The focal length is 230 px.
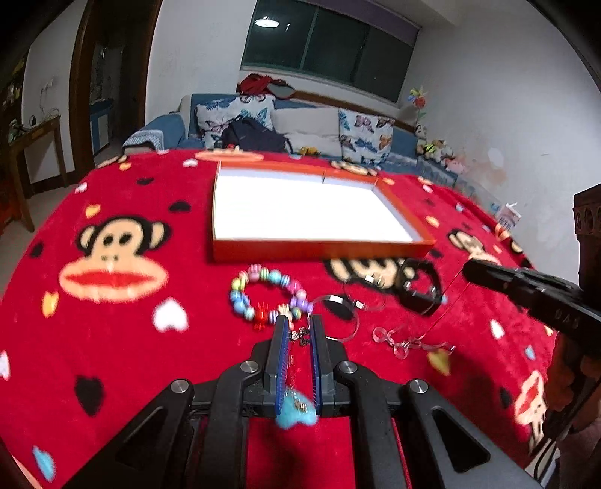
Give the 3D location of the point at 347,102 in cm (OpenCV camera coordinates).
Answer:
(47.9, -163.6, 193.3)

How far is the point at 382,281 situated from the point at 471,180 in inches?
82.47

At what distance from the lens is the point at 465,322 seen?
9.10 inches

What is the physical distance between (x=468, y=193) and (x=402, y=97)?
170.0 cm

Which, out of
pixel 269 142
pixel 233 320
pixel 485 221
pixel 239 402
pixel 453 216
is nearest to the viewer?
pixel 239 402

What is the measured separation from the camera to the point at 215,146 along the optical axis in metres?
1.30

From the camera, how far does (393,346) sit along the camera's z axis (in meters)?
0.19

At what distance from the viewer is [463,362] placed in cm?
18.6

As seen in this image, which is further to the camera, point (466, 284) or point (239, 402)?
point (466, 284)

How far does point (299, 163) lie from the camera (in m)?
0.47

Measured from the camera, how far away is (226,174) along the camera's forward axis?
330mm

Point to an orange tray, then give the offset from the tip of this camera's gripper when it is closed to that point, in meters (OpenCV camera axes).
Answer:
[319, 248], offset (0.020, -0.048, 0.109)

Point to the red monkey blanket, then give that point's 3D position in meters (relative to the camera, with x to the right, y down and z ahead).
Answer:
(113, 339), at (-0.151, 0.062, 0.132)

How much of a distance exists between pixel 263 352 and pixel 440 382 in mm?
182

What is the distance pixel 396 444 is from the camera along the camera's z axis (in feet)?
0.14

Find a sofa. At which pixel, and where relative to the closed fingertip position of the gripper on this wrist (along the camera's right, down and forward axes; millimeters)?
(166, 128), offset (-819, -845, 932)

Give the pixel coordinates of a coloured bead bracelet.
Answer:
(263, 293)

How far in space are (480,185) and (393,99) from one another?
68.54 inches

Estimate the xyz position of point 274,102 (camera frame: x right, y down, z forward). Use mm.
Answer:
(-207, -1217, 1452)

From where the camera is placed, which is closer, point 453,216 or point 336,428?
point 336,428

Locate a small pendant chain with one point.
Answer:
(301,335)

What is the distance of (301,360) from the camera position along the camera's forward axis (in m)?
0.17

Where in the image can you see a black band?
[421,290]
